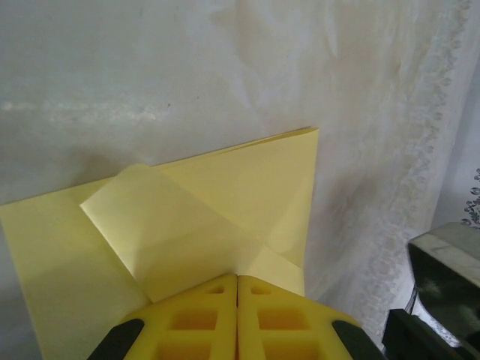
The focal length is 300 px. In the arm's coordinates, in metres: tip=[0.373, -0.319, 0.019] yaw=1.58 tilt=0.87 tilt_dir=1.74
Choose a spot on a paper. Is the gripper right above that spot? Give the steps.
Paper: pixel (79, 285)
Spot straight below the gripper: (229, 285)
Offset right in the picture ~ -0.043 m
Offset up in the picture ~ 0.024 m
Picture right, in the arm's axes = (cos(yaw), sin(yaw)) = (cos(1.58), sin(1.58)) = (-0.009, 1.000)
Picture up, in the arm's axes = (-sin(yaw), cos(yaw)) = (-1.000, -0.009)
Move = offset right * picture right + offset up * picture up = -0.043 * (-0.009, 1.000) + 0.024 * (-1.000, -0.009) = (-0.024, -0.043) m
Target = tip + move = (0.373, -0.319) + (-0.024, -0.043) = (0.349, -0.362) m
Distance to move = sqrt((-0.024)**2 + (-0.043)**2) = 0.049 m
Lined up (within 0.02 m)? 0.049 >= 0.02, so no
